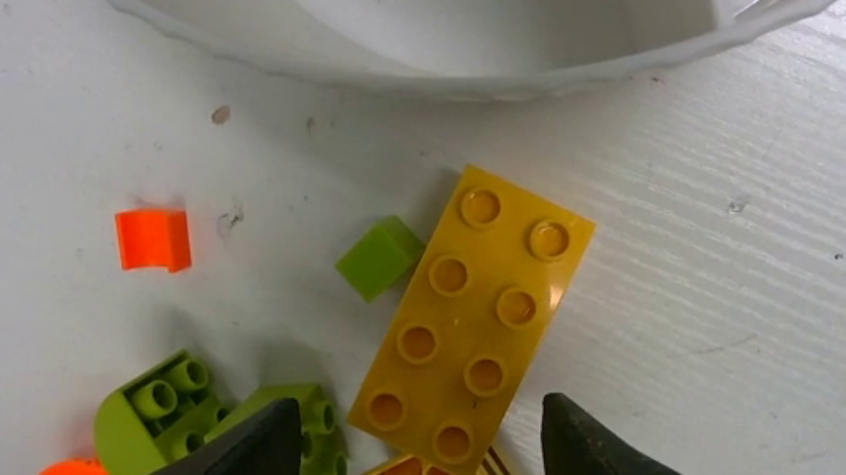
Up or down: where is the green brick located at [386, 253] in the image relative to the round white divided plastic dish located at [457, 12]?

Down

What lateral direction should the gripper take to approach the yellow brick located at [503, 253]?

Right

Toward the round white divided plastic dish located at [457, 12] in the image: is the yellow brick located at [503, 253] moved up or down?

Up

